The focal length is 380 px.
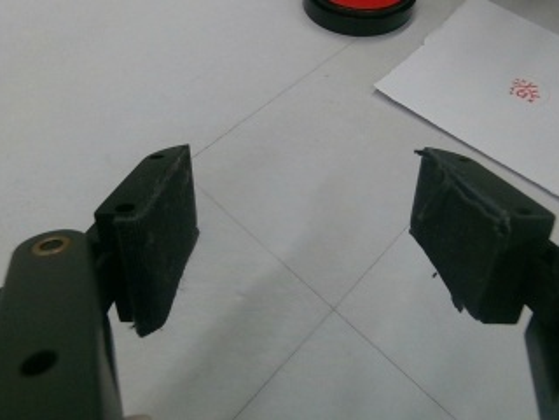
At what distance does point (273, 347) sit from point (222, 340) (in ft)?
0.059

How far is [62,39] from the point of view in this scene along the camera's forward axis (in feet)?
0.723

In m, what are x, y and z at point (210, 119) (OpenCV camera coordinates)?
(-0.034, -0.044, 0.187)

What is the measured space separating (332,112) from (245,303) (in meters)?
0.105

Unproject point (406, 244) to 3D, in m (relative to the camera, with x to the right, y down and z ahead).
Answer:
(0.051, 0.014, 0.153)

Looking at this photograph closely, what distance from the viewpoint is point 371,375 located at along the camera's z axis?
0.127m

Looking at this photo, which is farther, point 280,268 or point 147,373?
point 280,268

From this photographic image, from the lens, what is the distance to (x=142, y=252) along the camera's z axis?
0.078 meters

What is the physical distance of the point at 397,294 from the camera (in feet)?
0.466

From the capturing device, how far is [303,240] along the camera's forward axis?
0.504 ft

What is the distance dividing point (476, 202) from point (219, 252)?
97 millimetres

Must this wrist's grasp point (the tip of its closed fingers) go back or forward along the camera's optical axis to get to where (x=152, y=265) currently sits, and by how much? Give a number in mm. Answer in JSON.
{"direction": "back", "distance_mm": 27}

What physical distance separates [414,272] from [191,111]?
0.424 feet

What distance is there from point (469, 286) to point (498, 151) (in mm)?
117

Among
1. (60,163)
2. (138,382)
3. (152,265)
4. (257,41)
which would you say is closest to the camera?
(152,265)

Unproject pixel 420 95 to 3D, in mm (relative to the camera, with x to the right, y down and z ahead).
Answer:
(72, -59, 194)

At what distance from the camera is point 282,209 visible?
161 mm

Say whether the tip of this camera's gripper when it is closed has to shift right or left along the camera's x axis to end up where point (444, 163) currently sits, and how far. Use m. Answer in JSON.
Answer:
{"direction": "right", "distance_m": 0.038}

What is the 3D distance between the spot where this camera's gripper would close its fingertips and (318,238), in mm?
50

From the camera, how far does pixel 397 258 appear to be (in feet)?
0.491

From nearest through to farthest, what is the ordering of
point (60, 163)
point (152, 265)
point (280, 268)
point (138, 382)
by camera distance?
1. point (152, 265)
2. point (138, 382)
3. point (280, 268)
4. point (60, 163)

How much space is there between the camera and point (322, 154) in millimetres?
176

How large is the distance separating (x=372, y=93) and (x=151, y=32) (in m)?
0.135

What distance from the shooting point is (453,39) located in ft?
0.716

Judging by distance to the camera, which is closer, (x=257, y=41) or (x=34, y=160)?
(x=34, y=160)

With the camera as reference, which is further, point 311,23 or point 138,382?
point 311,23

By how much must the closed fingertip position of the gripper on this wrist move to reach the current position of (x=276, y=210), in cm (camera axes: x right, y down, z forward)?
(-0.6, 0.5, 5.3)
